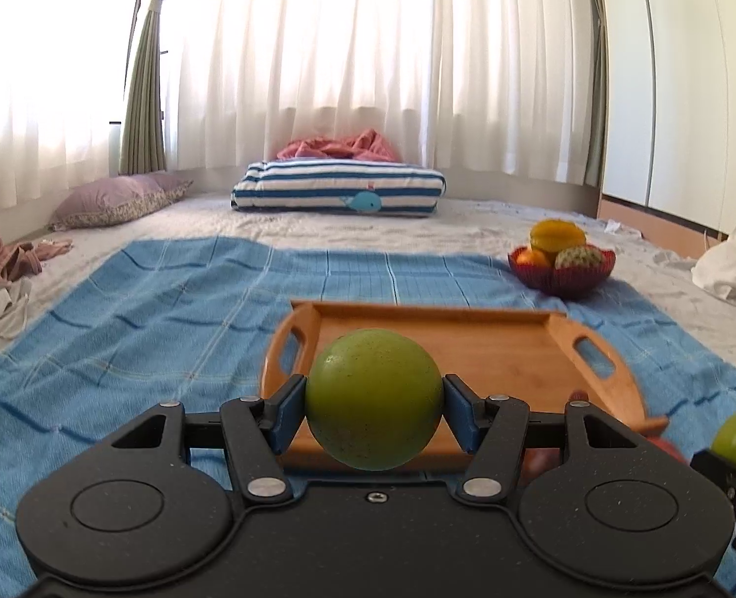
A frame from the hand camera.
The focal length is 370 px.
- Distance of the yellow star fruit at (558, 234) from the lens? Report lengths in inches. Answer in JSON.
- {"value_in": 24.6}
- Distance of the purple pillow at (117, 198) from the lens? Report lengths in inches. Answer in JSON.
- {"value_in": 42.4}
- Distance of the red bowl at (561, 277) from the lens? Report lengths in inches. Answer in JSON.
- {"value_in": 22.8}
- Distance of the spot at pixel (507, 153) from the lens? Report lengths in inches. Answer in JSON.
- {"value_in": 64.1}
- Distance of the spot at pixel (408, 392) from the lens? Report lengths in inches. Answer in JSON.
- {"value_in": 4.8}
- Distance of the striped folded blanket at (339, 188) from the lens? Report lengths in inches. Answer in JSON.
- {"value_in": 45.4}
